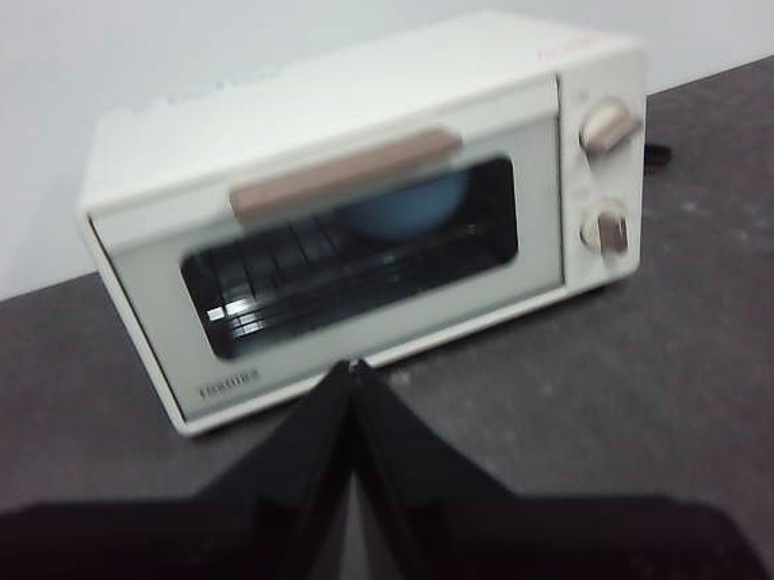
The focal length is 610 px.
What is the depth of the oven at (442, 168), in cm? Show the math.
True span: about 35.3 cm
Opposite edges: (110, 290), (643, 96)
Span in the image = sqrt((643 - 110)^2 + (290 - 96)^2) = 567 px
Depth = focal length * true span / span in the image = 610 * 35.3 / 567 = 38.0 cm
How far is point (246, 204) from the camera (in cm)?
33.2
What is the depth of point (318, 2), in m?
0.68
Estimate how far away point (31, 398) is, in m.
0.55
